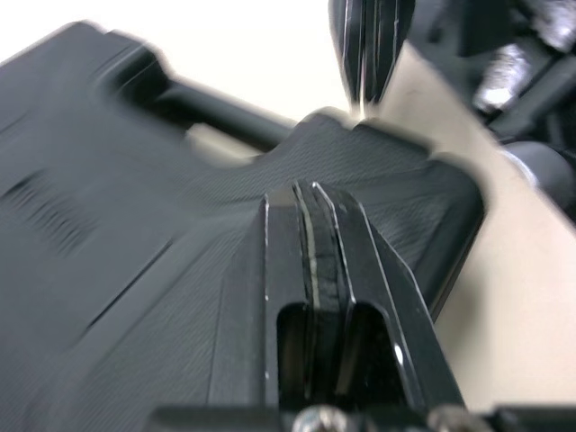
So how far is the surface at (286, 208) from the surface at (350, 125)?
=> 9.7 cm
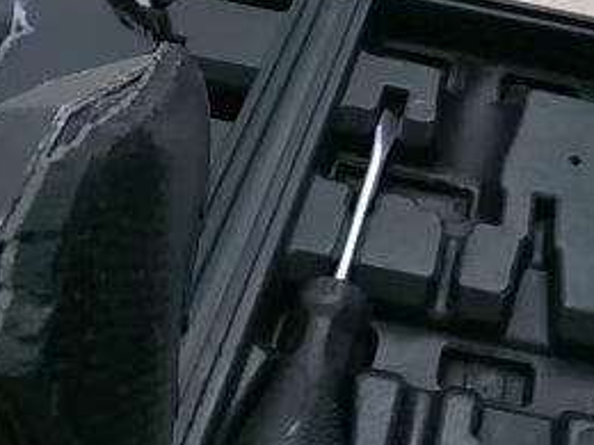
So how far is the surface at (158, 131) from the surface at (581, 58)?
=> 25.0 cm
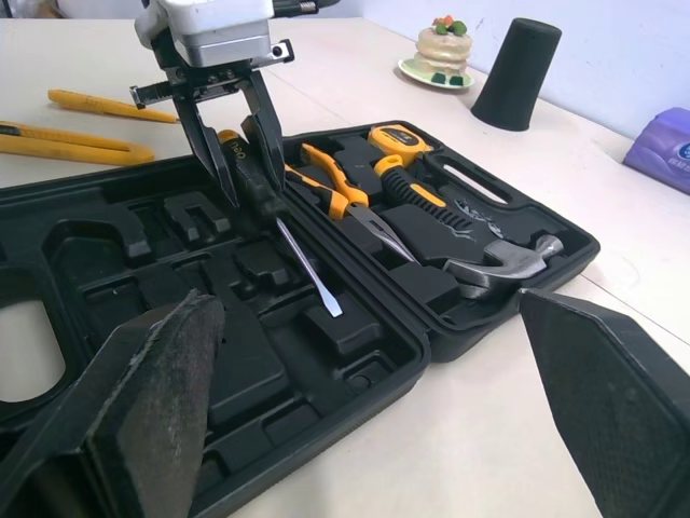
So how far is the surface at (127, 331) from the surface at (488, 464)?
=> 18.5 cm
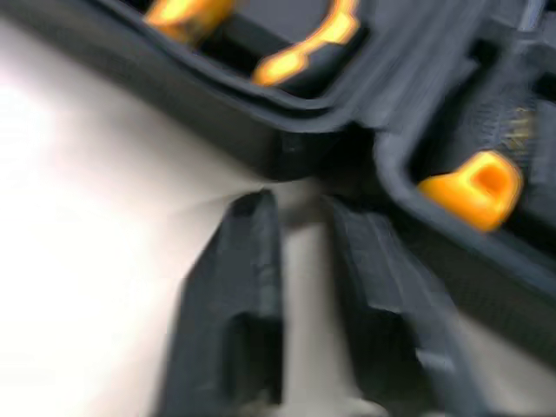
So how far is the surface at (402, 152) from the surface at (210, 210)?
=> 5.1 cm
